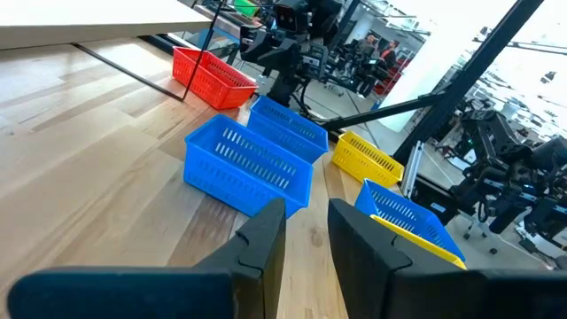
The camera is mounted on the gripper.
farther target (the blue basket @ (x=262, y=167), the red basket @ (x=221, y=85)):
The red basket.
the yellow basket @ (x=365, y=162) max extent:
0.149 m.
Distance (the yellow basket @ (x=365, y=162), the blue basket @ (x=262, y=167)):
0.288 m.
